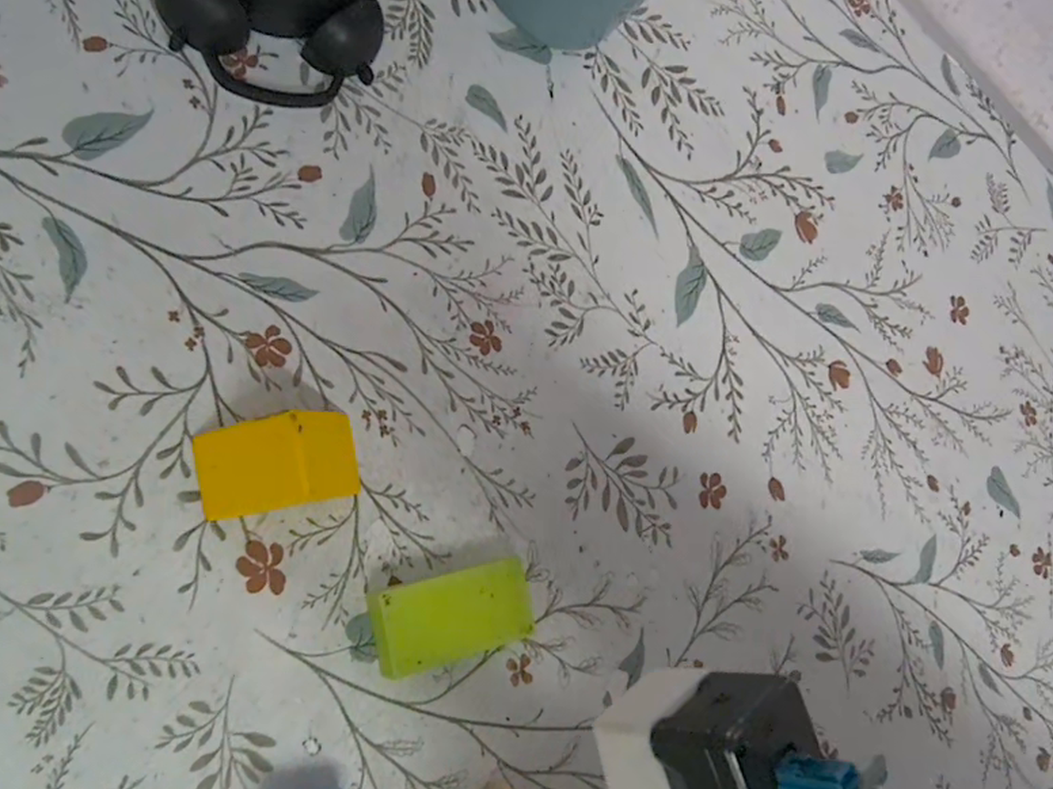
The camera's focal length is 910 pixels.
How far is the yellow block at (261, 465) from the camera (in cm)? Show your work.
Actual size ≈ 5.5 cm
Opposite edges: (197, 478), (354, 447)
Size in pixels = √((354 - 197)² + (478 - 447)²) = 160 px
Distance from the camera = focal length × actual size / size in pixels = 910 × 5.5 / 160 = 31.3 cm
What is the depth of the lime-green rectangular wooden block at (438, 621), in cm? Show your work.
Actual size ≈ 6.1 cm
Opposite edges: (377, 637), (529, 598)
Size in pixels = √((529 - 377)² + (637 - 598)²) = 157 px
Distance from the camera = focal length × actual size / size in pixels = 910 × 6.1 / 157 = 35.4 cm
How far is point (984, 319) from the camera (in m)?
0.533
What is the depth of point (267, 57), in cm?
35.9
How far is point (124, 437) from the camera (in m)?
0.314
